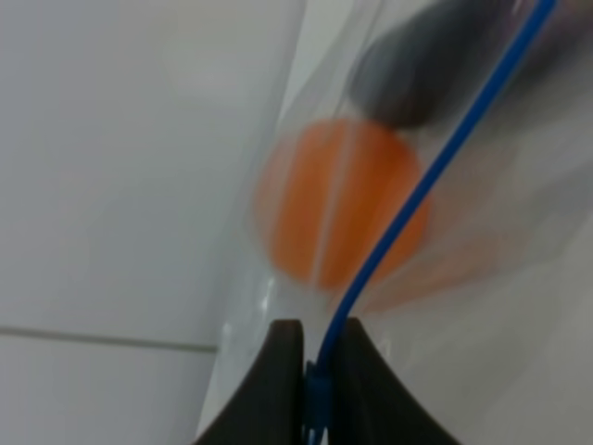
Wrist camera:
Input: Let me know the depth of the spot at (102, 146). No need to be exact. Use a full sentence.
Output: In this image, the depth of the spot at (102, 146) is roughly 371 millimeters.
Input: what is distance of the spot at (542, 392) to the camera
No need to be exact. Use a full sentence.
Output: The distance between the lens and the spot at (542, 392) is 217 millimeters.
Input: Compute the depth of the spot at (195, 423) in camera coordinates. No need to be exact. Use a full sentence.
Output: The distance from the camera to the spot at (195, 423) is 399 millimeters.
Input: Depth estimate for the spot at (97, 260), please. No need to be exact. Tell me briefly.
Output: The spot at (97, 260) is at a depth of 369 millimeters.
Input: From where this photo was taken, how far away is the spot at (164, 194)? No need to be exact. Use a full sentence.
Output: From the look of it, the spot at (164, 194) is 385 millimeters from the camera.
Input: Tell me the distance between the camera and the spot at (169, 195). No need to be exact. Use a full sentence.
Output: The spot at (169, 195) has a depth from the camera of 385 millimeters.
